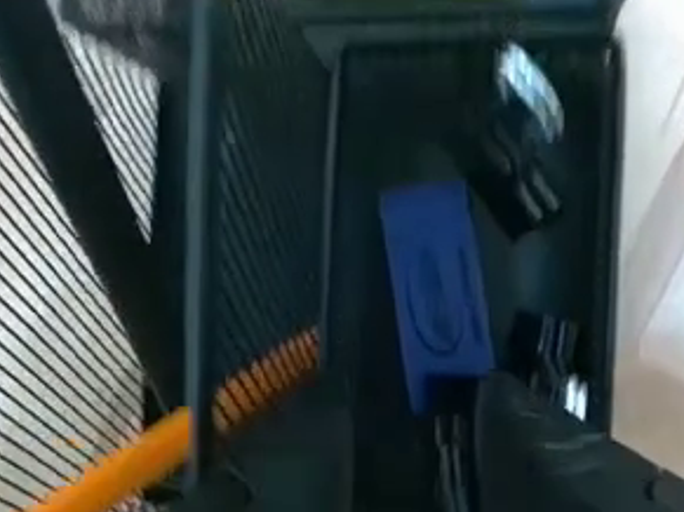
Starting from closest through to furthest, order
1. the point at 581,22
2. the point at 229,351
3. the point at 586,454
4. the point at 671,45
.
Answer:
1. the point at 586,454
2. the point at 229,351
3. the point at 581,22
4. the point at 671,45

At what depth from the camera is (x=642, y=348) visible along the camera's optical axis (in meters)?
0.165

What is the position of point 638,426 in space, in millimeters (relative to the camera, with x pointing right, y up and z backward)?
(64, -37, -164)

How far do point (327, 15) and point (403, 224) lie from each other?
45 millimetres

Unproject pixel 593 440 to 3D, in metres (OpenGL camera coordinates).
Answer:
(0.027, -0.020, -0.081)

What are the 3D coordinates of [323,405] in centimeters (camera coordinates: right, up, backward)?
(-0.2, -1.8, -9.2)

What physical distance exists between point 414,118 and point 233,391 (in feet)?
0.246

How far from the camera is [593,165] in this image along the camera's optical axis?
0.154 metres

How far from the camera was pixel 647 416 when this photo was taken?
0.538ft

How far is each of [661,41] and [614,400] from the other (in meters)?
0.079

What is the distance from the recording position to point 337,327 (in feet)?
0.507

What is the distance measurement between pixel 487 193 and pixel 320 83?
42 millimetres

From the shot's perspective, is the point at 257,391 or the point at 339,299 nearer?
the point at 257,391

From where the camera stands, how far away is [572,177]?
15.5 cm

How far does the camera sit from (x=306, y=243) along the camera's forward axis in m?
0.137

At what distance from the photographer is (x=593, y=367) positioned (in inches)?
6.07

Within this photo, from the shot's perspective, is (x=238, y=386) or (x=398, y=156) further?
(x=398, y=156)

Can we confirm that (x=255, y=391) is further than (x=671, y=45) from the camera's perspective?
No

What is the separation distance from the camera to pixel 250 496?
0.068 meters

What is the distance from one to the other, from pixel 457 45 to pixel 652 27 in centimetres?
5.3

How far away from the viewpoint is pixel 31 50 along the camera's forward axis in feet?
0.309

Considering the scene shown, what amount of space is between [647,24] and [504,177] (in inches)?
1.93

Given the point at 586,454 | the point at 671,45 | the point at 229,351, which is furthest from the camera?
the point at 671,45
